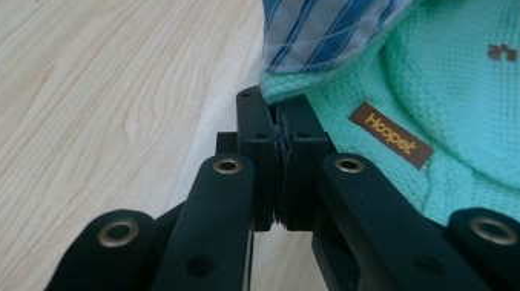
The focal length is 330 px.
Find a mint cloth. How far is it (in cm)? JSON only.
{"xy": [462, 74], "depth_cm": 12.1}
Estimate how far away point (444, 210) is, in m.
0.100
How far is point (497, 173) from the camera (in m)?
0.102
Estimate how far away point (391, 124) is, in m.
0.116
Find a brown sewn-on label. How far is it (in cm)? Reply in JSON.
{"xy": [396, 138], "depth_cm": 11.3}
